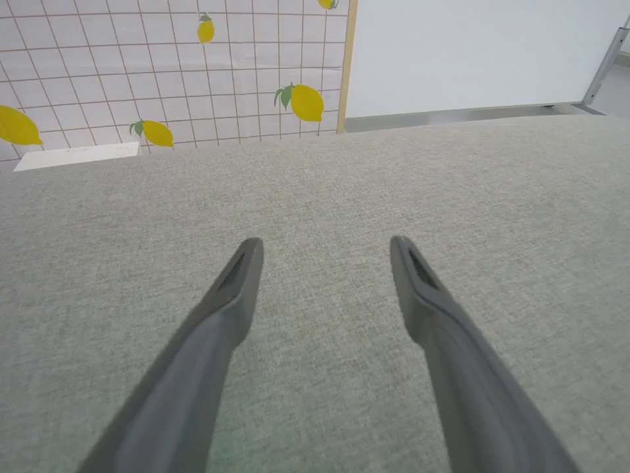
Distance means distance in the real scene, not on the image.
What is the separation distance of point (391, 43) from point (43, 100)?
811 millimetres

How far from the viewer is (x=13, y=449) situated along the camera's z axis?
0.306ft

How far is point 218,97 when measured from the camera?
0.67 metres

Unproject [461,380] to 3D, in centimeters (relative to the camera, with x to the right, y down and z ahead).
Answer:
(2.9, 2.9, 6.4)

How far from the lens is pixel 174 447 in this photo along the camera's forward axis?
0.06m

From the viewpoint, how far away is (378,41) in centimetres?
83.1

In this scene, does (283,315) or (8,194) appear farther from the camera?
(8,194)

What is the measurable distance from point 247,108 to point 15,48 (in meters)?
0.41

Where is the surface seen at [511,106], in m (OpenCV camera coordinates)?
(0.716, -0.476, 1.139)

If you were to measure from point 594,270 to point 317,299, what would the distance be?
0.472ft

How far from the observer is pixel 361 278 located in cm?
14.8

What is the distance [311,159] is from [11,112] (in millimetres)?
679

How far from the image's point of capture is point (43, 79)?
55.0cm

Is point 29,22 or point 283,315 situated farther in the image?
point 29,22

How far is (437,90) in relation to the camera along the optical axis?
3.272ft

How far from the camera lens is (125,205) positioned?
0.18 meters

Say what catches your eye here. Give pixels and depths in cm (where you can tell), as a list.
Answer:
- white box [75,157]
- lemon-patterned tiled partition [92,66]: 56.1 cm

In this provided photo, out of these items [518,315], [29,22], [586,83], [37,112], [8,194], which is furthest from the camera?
[586,83]
